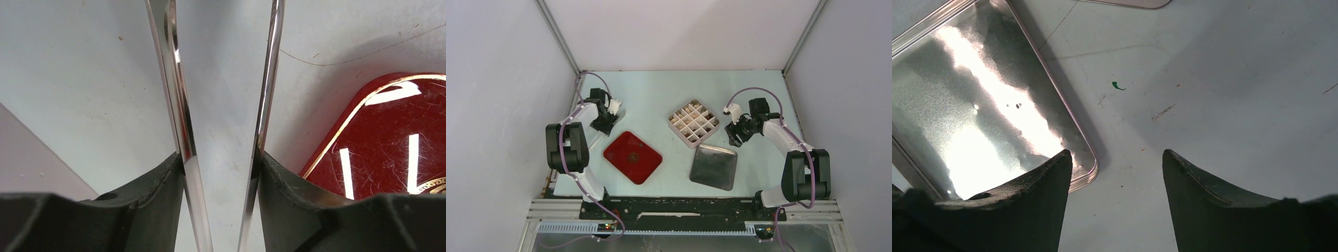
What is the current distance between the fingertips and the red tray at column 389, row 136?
About 4.5 in.
